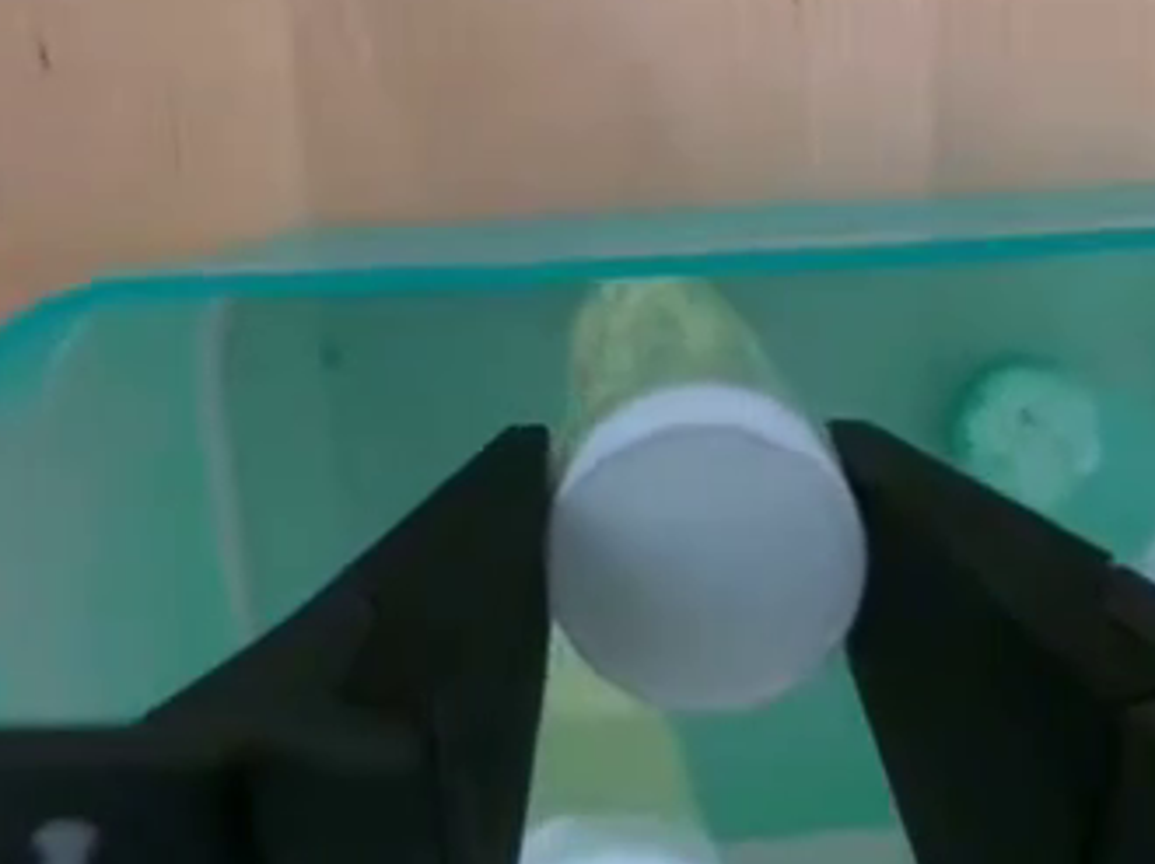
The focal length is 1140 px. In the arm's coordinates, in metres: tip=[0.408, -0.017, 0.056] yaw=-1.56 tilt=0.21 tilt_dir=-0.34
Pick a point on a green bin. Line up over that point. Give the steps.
Green bin: at (355, 418)
Going straight down, the gripper lands at: (699, 494)
Error right in the image ≈ -0.040 m
Error up in the image ≈ -0.008 m (as if seen from straight overhead; perspective puts the point's pixel above the landing spot)
Image right, in the arm's axes = (cos(yaw), sin(yaw)) = (cos(-1.56), sin(-1.56)) = (0.011, -1.000)
Image up, in the arm's axes = (-sin(yaw), cos(yaw)) = (1.000, 0.011)
Move = error right × image right + error up × image up = -0.040 × (0.011, -1.000) + (-0.008) × (1.000, 0.011) = (-0.008, 0.040) m
Target = tip + move = (0.408, -0.017) + (-0.008, 0.040) = (0.400, 0.023) m
Length of the move = √((-0.008)² + 0.040²) = 0.041 m
Lined up already (within 0.02 m)? 0.041 ≥ 0.02, so no
